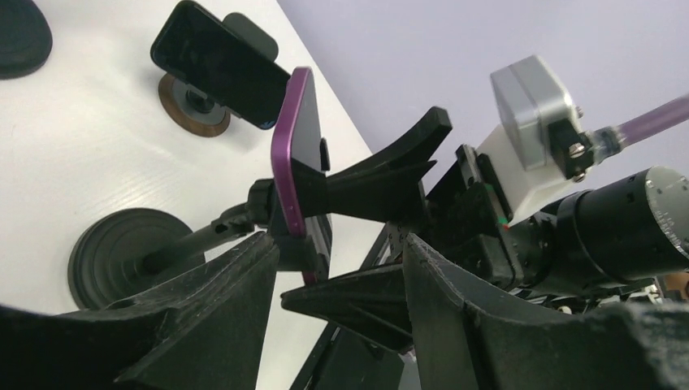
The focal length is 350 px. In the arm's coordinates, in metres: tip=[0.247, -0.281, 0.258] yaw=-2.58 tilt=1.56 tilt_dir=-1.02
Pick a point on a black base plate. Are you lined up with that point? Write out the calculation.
Black base plate: at (108, 276)
Where the gripper would land if lowered straight down: (109, 344)
Offset right in the image: about -0.023 m
Offset up in the image: about 0.049 m
Image right, in the arm's axes = (cos(yaw), sin(yaw)) = (cos(-2.58), sin(-2.58)) = (-0.846, -0.533)
Image up, in the arm's axes = (-sin(yaw), cos(yaw)) = (0.533, -0.846)
Move = offset right * image right + offset up * image up = -0.023 * (-0.846, -0.533) + 0.049 * (0.533, -0.846) = (0.046, -0.029) m
New position = tip + move = (0.247, -0.281) + (0.046, -0.029) = (0.293, -0.310) m
Length of the move = sqrt(0.046^2 + (-0.029)^2) = 0.054 m
Lined up (within 0.02 m)? 0.054 >= 0.02, so no
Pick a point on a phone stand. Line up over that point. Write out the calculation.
Phone stand: at (199, 115)
Where the gripper would land if lowered straight down: (109, 344)
Offset right in the image: about -0.008 m (measured in the arm's xy plane; from this camera angle, the point appears right of the landing spot)
Offset up in the image: about 0.266 m
Image right, in the arm's axes = (cos(yaw), sin(yaw)) = (cos(-2.58), sin(-2.58)) = (-0.846, -0.533)
Image up, in the arm's axes = (-sin(yaw), cos(yaw)) = (0.533, -0.846)
Move = offset right * image right + offset up * image up = -0.008 * (-0.846, -0.533) + 0.266 * (0.533, -0.846) = (0.149, -0.221) m
New position = tip + move = (0.247, -0.281) + (0.149, -0.221) = (0.396, -0.502) m
Length of the move = sqrt(0.149^2 + (-0.221)^2) = 0.267 m
Lined up already (within 0.02 m)? 0.267 >= 0.02, so no
